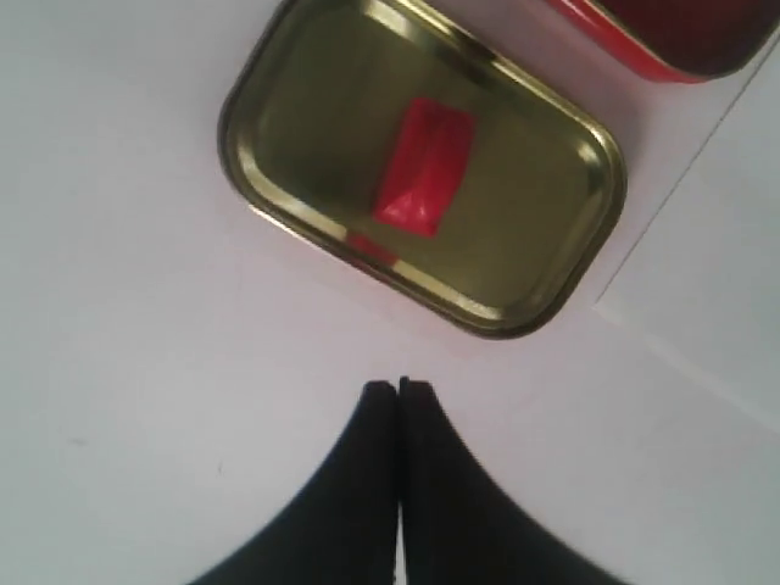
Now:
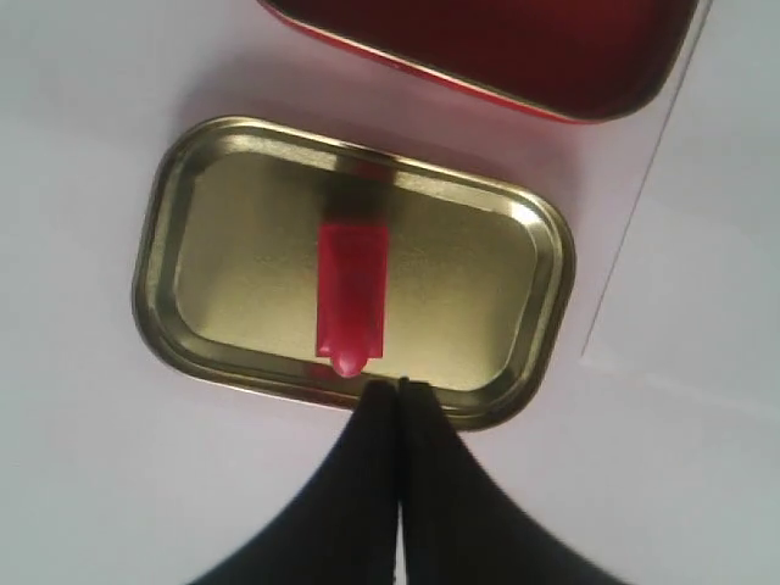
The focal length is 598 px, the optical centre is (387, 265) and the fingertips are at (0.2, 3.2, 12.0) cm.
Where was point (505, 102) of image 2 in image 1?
[610, 34]
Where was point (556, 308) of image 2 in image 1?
[590, 249]
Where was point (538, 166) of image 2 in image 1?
[611, 113]
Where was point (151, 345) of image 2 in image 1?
[226, 168]
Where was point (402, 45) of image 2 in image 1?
out of view
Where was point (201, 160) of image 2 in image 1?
[317, 5]
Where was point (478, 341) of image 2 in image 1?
[514, 259]
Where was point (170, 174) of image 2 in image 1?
[288, 8]
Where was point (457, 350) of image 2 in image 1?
[494, 262]
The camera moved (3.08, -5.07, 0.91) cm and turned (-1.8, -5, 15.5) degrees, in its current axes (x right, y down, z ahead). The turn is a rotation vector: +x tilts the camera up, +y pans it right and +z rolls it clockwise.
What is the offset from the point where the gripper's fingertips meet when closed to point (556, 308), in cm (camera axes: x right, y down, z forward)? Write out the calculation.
Match in image 1: (590, 249)
Lens distortion: small
Without the rotation = (590, 249) rotated by (1.8, 5, -15.5) degrees = (635, 167)
Disparity in y = 167 − 308 = -141 px
Pixels from centre = 167 − 265 = -98 px
Depth = (focal length × move down − pixels from centre × move ahead) ÷ disparity = (598 × (-5.07) − (-98) × 0.91) ÷ (-141) = (-3031.86 − (-89.18)) ÷ (-141) = -2942.68 ÷ (-141) = 20.9 cm
Right of the camera = (x − centre x) × depth ÷ focal length = (556 − 387) × 20.9 ÷ 598 = 5.9 cm
Down from the camera = (y − centre y) × depth ÷ focal length = (308 − 265) × 20.9 ÷ 598 = 1.5 cm
Offset = (right, down, depth) − fingertips = (5.9, 1.5, 20.9) − (0.2, 3.2, 12.0) = (5.7, -1.7, 8.9) cm
Would the fingertips close on that exact spot? no
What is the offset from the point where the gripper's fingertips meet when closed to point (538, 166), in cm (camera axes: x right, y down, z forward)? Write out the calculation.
Match in image 1: (611, 113)
Lens distortion: small
Without the rotation = (611, 113) rotated by (1.8, 5, -15.5) degrees = (620, 23)
Disparity in y = 23 − 166 = -143 px
Pixels from centre = 23 − 265 = -242 px
Depth = (focal length × move down − pixels from centre × move ahead) ÷ disparity = (598 × (-5.07) − (-242) × 0.91) ÷ (-143) = (-3031.86 − (-220.22)) ÷ (-143) = -2811.64 ÷ (-143) = 19.7 cm
Right of the camera = (x − centre x) × depth ÷ focal length = (538 − 387) × 19.7 ÷ 598 = 5.0 cm
Down from the camera = (y − centre y) × depth ÷ focal length = (166 − 265) × 19.7 ÷ 598 = -3.3 cm
Offset = (right, down, depth) − fingertips = (5.0, -3.3, 19.7) − (0.2, 3.2, 12.0) = (4.8, -6.5, 7.7) cm
Would the fingertips close on that exact spot? no
